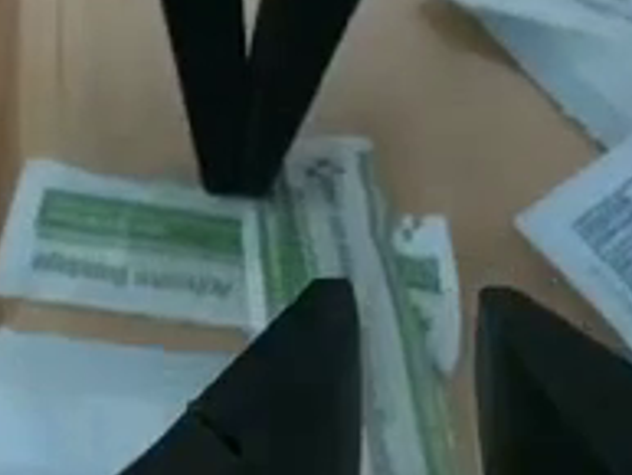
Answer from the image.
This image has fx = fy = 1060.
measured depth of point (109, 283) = 13.8 cm
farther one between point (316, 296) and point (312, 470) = point (316, 296)
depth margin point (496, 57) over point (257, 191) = 2.9 cm
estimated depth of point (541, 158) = 16.1 cm
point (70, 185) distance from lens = 14.5 cm
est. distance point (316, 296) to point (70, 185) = 5.5 cm
